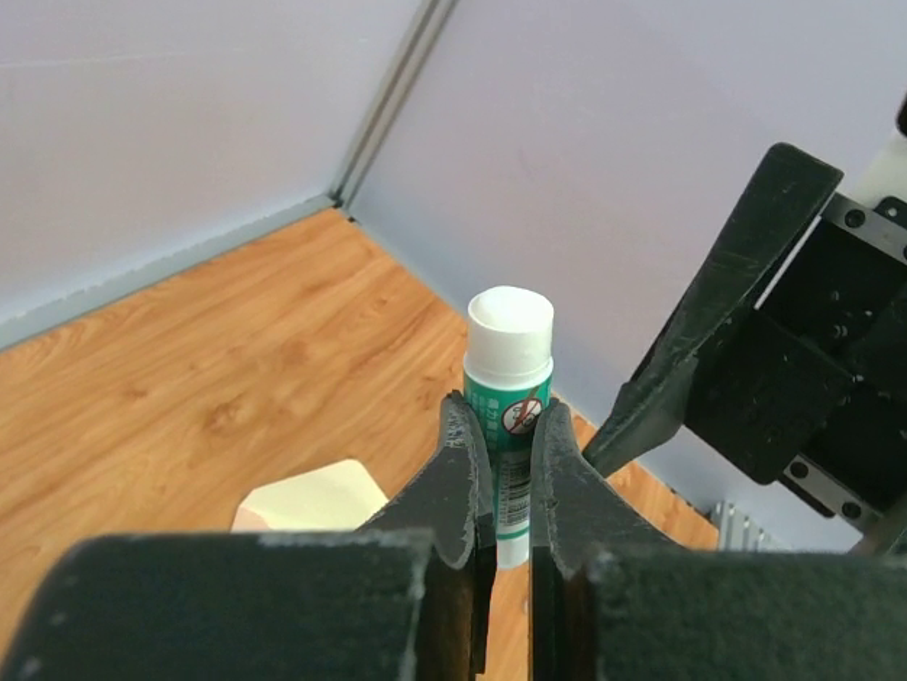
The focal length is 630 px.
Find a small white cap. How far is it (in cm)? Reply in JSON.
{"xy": [507, 310], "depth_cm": 12.4}
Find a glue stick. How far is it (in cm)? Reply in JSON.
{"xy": [507, 361], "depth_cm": 12.1}
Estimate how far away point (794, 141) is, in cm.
69.7
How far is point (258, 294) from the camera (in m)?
0.690
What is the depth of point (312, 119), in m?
0.737
